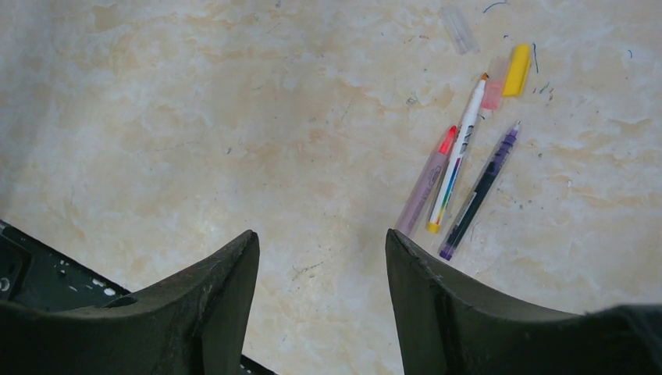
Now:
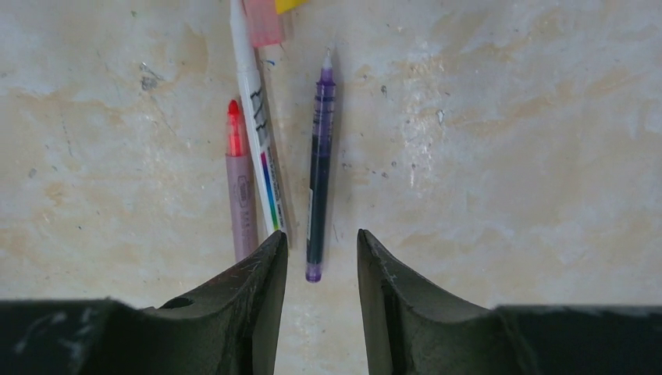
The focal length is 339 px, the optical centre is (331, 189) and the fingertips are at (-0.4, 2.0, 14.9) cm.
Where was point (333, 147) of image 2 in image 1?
[498, 175]
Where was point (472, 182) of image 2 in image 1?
[578, 235]
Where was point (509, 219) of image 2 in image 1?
[598, 275]
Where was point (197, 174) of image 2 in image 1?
[406, 158]
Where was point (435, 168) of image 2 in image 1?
[556, 215]
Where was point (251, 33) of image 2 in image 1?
[483, 99]
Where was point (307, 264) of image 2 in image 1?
[446, 245]
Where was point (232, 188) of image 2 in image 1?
[428, 172]
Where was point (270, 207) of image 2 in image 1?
[445, 193]
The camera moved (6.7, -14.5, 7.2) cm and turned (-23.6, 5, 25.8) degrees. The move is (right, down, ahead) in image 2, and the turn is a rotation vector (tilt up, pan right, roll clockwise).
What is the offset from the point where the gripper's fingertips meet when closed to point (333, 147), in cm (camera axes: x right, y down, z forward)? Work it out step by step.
Same point in image 1: (498, 175)
Lens distortion: small
With the camera's turn undone = (498, 175) rotated by (23.6, -5, -25.8) degrees = (427, -45)
Disparity in y = -45 − 147 = -192 px
Pixels from centre = -45 − 189 = -234 px
Depth = (focal length × move down − pixels from centre × move ahead) / disparity = (339 × (-14.5) − (-234) × 7.2) / (-192) = (-4915.5 − (-1684.8)) / (-192) = -3230.7 / (-192) = 16.8 cm
Right of the camera = (x − centre x) × depth / focal length = (333 − 331) × 16.8 / 339 = 0.1 cm
Down from the camera = (y − centre y) × depth / focal length = (147 − 189) × 16.8 / 339 = -2.1 cm
From the fingertips = (right, down, depth) − fingertips = (0.1, -2.1, 16.8) − (-0.4, 2.0, 14.9) = (0.5, -4.1, 1.9) cm
Between the fingers? no
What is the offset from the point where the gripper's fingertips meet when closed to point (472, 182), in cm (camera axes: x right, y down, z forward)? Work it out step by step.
Same point in image 1: (578, 235)
Lens distortion: small
With the camera's turn undone = (578, 235) rotated by (23.6, -5, -25.8) degrees = (520, -14)
Disparity in y = -14 − 182 = -196 px
Pixels from centre = -14 − 189 = -203 px
Depth = (focal length × move down − pixels from centre × move ahead) / disparity = (339 × (-14.5) − (-203) × 7.2) / (-196) = (-4915.5 − (-1461.6)) / (-196) = -3453.9 / (-196) = 17.6 cm
Right of the camera = (x − centre x) × depth / focal length = (472 − 331) × 17.6 / 339 = 7.3 cm
Down from the camera = (y − centre y) × depth / focal length = (182 − 189) × 17.6 / 339 = -0.4 cm
From the fingertips = (right, down, depth) − fingertips = (7.3, -0.4, 17.6) − (-0.4, 2.0, 14.9) = (7.7, -2.4, 2.7) cm
Between the fingers? no
